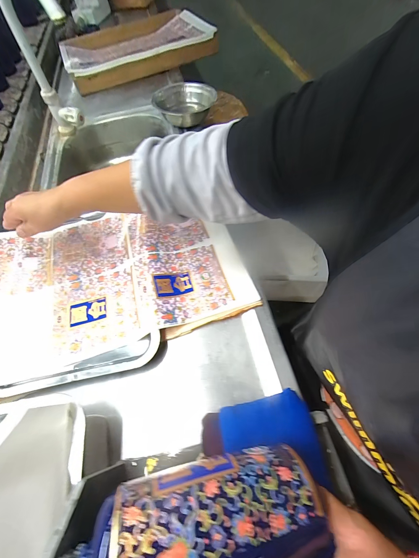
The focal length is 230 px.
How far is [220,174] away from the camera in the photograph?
26.8 cm

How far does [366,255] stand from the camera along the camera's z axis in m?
0.20

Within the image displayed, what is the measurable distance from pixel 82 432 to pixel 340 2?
73.0cm

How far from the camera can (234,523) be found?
14.8 cm

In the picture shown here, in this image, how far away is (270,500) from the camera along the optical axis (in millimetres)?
160

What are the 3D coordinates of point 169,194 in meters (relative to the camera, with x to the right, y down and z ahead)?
(-0.051, -0.108, 0.311)

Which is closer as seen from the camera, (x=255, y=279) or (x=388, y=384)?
(x=388, y=384)

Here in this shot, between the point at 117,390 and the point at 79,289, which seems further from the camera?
the point at 79,289

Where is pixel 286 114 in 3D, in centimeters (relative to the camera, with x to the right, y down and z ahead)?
(6.4, -13.8, 20.8)

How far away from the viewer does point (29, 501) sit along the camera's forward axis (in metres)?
0.18

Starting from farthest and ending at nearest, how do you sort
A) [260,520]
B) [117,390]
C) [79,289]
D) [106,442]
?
[79,289]
[117,390]
[106,442]
[260,520]

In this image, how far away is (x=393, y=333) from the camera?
0.17 m

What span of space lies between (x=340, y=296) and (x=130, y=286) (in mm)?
308

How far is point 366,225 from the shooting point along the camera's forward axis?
197mm

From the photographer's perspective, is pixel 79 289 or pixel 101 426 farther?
pixel 79 289

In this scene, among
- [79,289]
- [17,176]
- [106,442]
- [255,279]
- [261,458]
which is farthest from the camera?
[255,279]

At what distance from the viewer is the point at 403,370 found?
0.516 feet

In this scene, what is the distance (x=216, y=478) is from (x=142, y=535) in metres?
0.06

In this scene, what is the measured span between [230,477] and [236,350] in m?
0.17

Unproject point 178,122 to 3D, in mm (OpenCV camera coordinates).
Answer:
(-80, -398, 630)

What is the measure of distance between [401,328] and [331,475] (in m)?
0.19

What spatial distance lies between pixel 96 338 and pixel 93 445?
147mm

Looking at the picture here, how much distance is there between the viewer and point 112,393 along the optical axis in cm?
35.2
